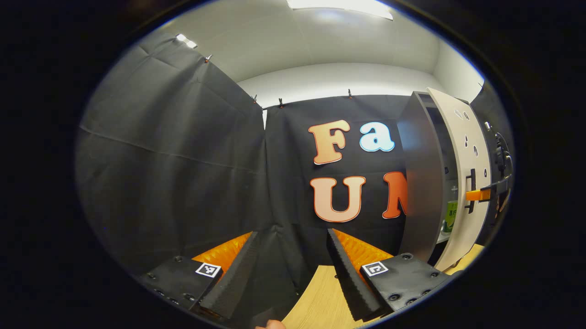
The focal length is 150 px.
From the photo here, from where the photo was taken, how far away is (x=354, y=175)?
0.812m

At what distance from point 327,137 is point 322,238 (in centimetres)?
75.1

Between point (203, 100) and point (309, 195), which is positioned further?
point (309, 195)

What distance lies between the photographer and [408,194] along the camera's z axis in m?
0.563

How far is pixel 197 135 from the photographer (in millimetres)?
493

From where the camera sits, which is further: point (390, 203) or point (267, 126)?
point (267, 126)

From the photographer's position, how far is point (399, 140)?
0.750 m

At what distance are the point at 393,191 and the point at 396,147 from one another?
314 millimetres

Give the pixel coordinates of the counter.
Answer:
[315, 302]

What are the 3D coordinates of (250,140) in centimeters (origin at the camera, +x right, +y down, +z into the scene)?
(-26.1, -19.3, 87.1)

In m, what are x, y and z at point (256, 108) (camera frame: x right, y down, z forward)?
(-0.267, -0.502, 0.998)

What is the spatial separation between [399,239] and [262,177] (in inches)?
39.29

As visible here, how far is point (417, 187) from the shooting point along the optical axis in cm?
46.3

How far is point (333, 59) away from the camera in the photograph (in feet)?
5.288

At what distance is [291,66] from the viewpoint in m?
1.863

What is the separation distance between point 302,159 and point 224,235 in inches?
27.13

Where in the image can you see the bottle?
[452, 213]

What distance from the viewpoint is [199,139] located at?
0.509 metres

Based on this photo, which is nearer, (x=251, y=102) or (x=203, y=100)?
(x=203, y=100)
